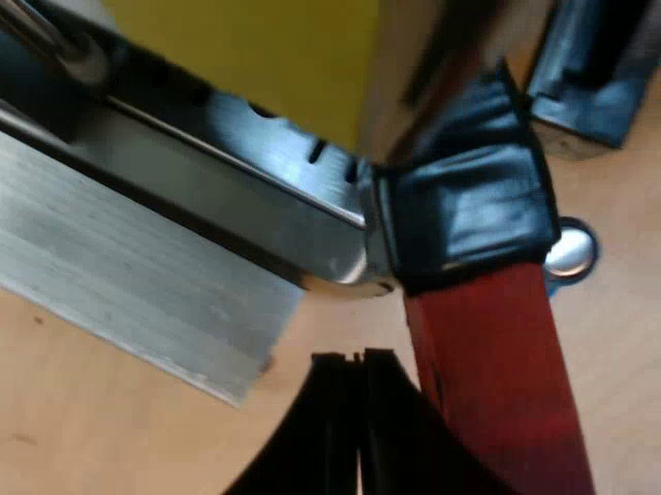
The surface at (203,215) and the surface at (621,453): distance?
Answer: Around 212 millimeters
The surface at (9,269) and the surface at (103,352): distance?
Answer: Around 65 millimeters
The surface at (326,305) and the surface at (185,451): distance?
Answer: Around 89 millimeters
